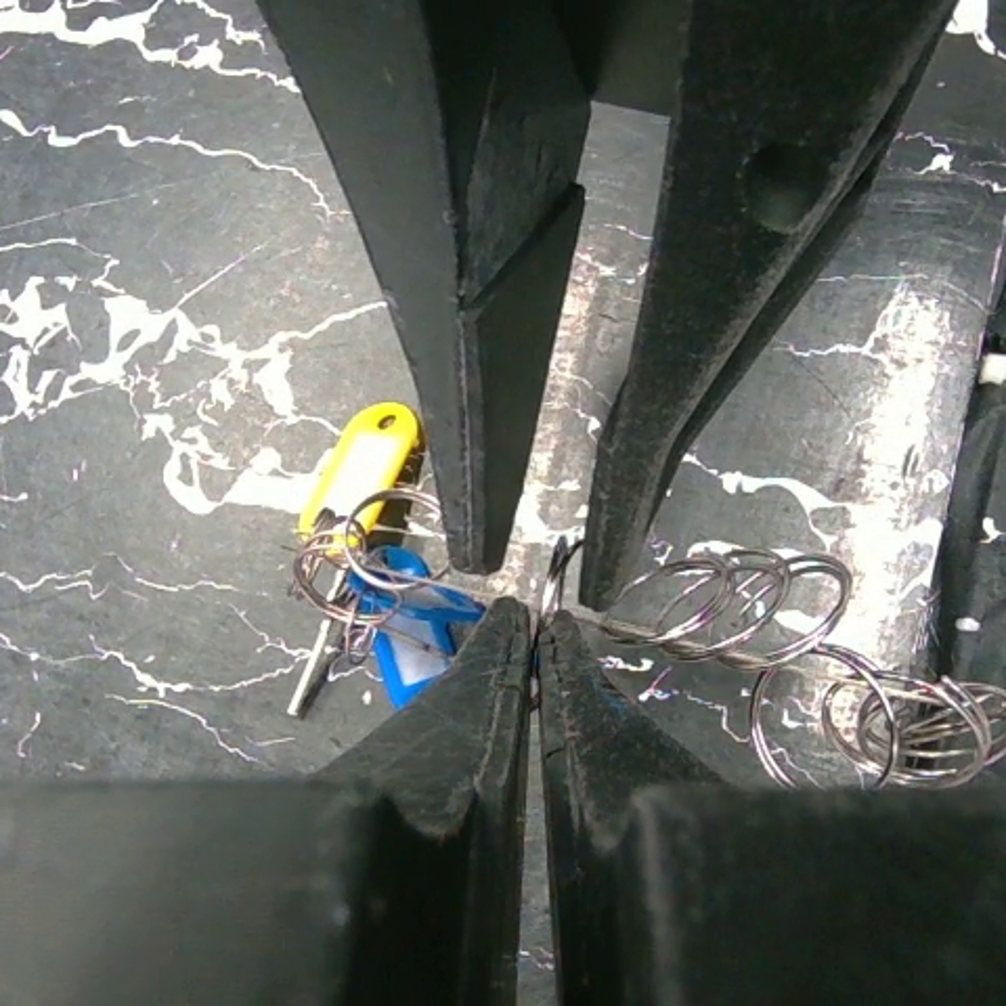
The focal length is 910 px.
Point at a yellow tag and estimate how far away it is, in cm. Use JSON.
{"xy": [363, 466], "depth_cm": 24.7}
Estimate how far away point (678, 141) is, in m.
0.083
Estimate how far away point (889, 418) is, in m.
0.242
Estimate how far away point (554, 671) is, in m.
0.109
